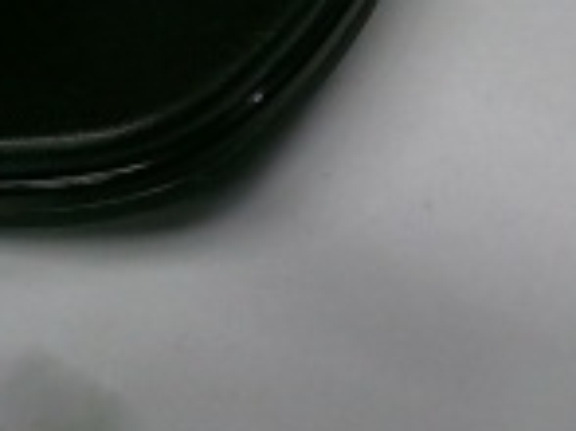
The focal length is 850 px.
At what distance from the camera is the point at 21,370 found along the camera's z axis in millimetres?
105

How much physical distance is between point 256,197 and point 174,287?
1.7 centimetres

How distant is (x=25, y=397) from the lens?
0.339ft

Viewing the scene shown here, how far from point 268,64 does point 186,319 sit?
34 millimetres

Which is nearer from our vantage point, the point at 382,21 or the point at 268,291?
the point at 268,291

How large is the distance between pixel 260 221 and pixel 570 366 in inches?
1.74

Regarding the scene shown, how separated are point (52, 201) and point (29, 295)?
0.59 inches

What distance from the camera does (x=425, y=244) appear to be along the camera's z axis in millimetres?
112

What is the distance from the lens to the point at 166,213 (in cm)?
11.7

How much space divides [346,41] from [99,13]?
34 millimetres

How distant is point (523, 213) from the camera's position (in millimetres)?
115

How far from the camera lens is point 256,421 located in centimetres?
10.0

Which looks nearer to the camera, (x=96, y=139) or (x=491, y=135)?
(x=96, y=139)

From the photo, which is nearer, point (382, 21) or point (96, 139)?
point (96, 139)

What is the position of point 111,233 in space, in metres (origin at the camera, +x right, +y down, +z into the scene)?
(-0.023, 0.003, 0.115)

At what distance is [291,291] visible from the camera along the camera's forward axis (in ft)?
0.359

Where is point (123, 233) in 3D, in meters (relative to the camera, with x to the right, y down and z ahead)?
(-0.022, 0.003, 0.115)

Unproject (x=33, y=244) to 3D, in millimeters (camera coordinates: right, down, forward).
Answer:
(-34, 4, 115)

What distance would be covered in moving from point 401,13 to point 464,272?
0.046 m

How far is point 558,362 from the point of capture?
10.3cm

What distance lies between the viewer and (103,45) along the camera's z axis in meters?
0.110
